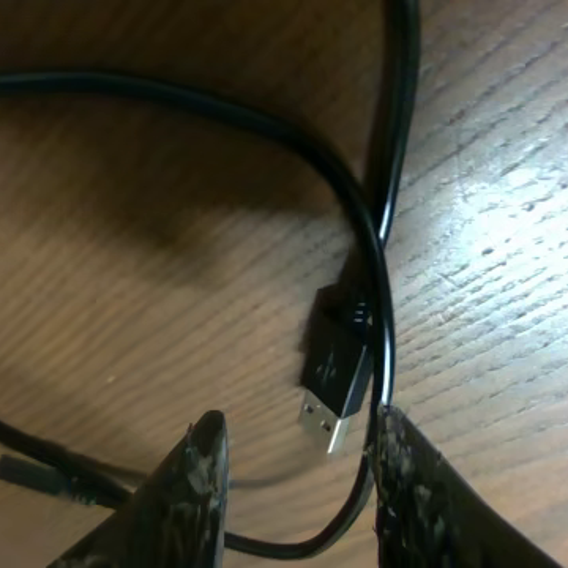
<question>how far the plug located at (338, 368) from gripper fingers</question>
<answer>25 mm</answer>
